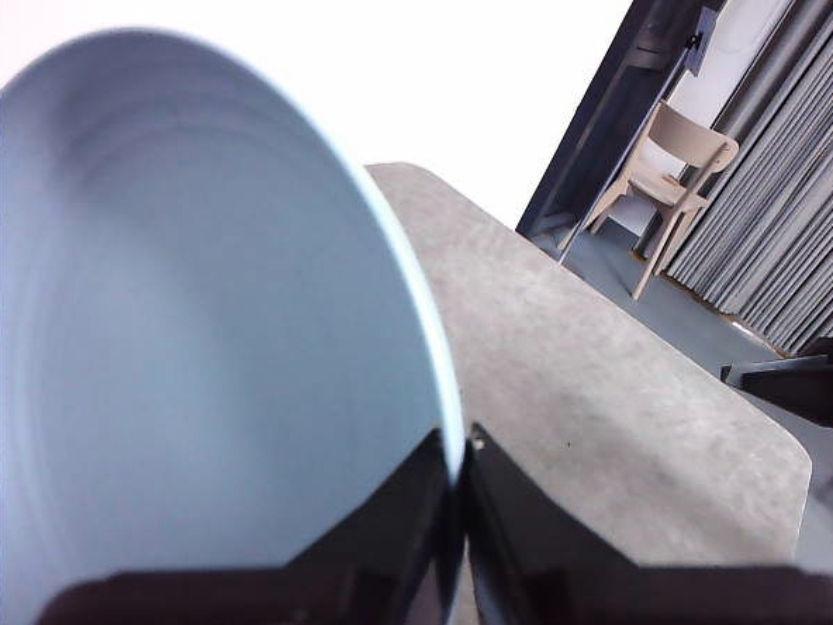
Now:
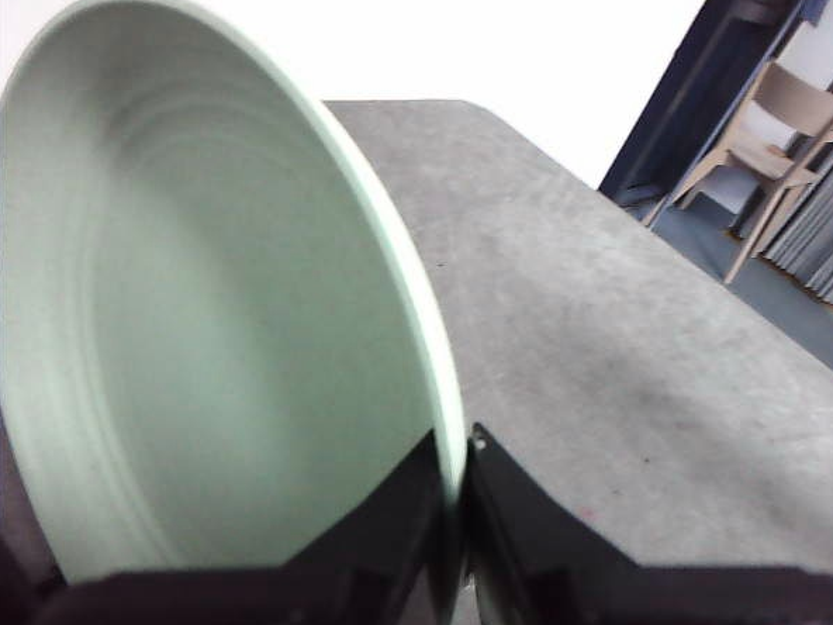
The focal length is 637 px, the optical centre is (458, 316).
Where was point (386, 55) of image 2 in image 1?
[343, 130]
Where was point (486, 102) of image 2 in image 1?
[422, 160]
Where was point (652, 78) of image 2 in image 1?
[558, 130]
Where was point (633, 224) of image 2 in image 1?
[550, 261]
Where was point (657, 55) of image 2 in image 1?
[562, 112]
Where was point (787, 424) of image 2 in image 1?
[671, 413]
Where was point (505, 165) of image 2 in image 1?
[445, 216]
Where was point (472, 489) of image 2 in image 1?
on the gripper
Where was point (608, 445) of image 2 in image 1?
[541, 434]
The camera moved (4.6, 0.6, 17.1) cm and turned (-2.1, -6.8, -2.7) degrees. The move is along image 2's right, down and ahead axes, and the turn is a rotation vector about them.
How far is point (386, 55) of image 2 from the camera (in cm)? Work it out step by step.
Match in image 1: (343, 130)
Lens distortion: small
With the camera's turn undone = (343, 130) rotated by (2.1, 6.8, 2.7) degrees = (428, 104)
Parallax in y = 104 - 55 = 49 px
Pixels from centre = 104 - 316 = -212 px
Depth = (focal length * move down - pixels from centre * move ahead) / parallax = (637 * 0.6 - (-212) * 17.1) / 49 = (382.2 - (-3625.2)) / 49 = 4007.4 / 49 = 81.8 cm
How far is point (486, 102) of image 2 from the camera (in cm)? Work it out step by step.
Match in image 1: (422, 160)
Lens distortion: small
With the camera's turn undone = (422, 160) rotated by (2.1, 6.8, 2.7) degrees = (506, 135)
Parallax in y = 135 - 102 = 33 px
Pixels from centre = 135 - 316 = -181 px
Depth = (focal length * move down - pixels from centre * move ahead) / parallax = (637 * 0.6 - (-181) * 17.1) / 33 = (382.2 - (-3095.1)) / 33 = 3477.3 / 33 = 105.4 cm
